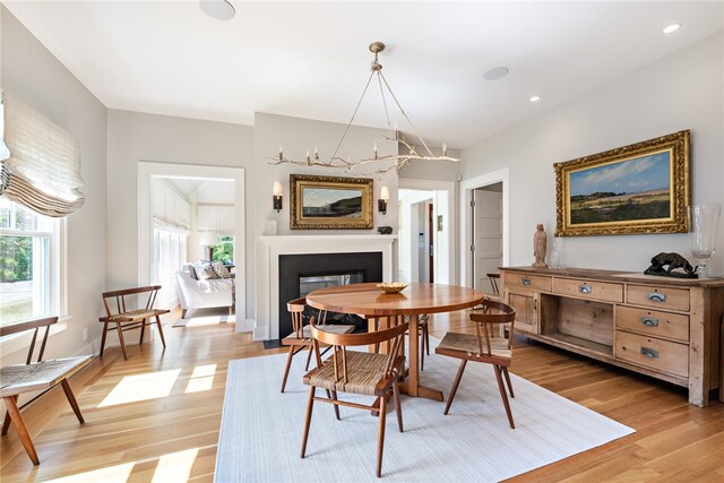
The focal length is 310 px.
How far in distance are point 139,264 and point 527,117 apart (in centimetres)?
532

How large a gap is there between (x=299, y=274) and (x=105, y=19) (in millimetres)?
2893

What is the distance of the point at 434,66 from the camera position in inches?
114

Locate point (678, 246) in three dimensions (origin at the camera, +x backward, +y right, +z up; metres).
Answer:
(-2.68, 2.74, -0.04)

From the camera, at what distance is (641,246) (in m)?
2.93

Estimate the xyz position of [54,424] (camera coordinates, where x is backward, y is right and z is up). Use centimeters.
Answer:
(-202, -200, -120)

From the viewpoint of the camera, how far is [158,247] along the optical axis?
6008 millimetres

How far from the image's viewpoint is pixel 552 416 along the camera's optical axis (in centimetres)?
204

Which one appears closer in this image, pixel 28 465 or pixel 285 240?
pixel 28 465

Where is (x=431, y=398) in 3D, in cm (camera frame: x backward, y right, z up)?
(-229, 51, -116)

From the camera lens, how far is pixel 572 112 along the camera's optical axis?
358 centimetres

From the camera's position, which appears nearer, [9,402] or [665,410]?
[9,402]

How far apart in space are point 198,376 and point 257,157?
2.54m

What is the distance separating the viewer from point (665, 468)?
1.58m

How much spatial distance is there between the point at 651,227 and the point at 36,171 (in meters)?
5.09

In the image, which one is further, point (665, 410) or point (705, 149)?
point (705, 149)

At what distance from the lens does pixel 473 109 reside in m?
3.88

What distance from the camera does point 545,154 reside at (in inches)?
154

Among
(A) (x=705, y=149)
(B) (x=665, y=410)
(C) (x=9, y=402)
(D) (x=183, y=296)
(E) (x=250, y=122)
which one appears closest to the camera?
(C) (x=9, y=402)

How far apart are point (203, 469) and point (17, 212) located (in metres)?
2.45

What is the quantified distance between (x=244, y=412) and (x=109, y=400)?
1.11 m

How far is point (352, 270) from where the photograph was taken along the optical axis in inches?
168

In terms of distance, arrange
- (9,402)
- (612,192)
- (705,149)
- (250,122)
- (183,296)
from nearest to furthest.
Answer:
(9,402)
(705,149)
(612,192)
(250,122)
(183,296)
